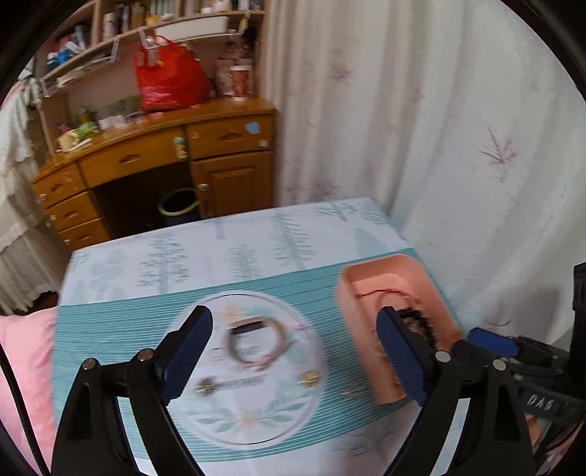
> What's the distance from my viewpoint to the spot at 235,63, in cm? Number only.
84
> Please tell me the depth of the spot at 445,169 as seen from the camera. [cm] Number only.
26
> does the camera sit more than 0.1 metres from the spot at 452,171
yes
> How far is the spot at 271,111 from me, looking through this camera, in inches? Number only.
29
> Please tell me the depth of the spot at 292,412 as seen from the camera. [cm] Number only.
20
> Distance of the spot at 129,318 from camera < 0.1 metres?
no
